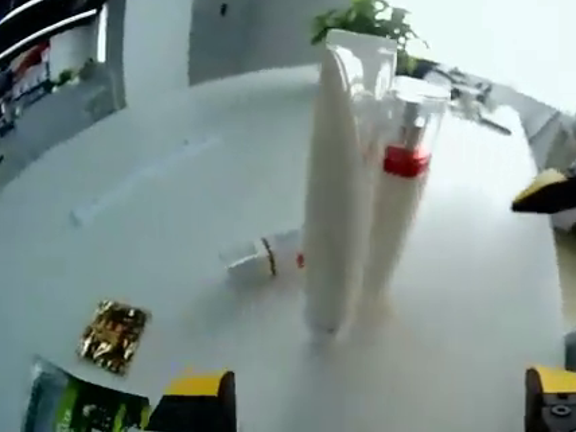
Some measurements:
[request] By what amount is the small bottle at (265, 255) deeper than the white table at (438, 419)? Use mm. Roughly is fine. Return JSON.
[reply] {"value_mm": 95}
[request] What's the camera depth reading for the surface at (350, 257)? Use mm. Roughly is fine. Return JSON.
[reply] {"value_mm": 126}
[request] I want to know how far the surface at (456, 20) is from the camera. Use mm. Roughly is fine. Return JSON.
[reply] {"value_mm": 1473}
[request] depth from camera for the surface at (552, 306)
Use mm. Roughly is fine. Return JSON.
[reply] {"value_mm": 186}
[request] Which is nearer to us in this shot, the surface at (211, 168) or the surface at (331, 119)? Return JSON.
[reply] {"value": "surface at (331, 119)"}
[request] In three-dimensional space, how far apart are the surface at (331, 119) and the white table at (438, 419)? Use mm. Roughly is fine. Return JSON.
[reply] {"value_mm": 186}
[request] Estimate the camera's range to the surface at (498, 311). Use mm. Roughly is fine. Return JSON.
[reply] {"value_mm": 194}
[request] Please tell me the depth of the surface at (242, 260) as seen from the camera. Use mm. Roughly is fine. Return JSON.
[reply] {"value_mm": 233}
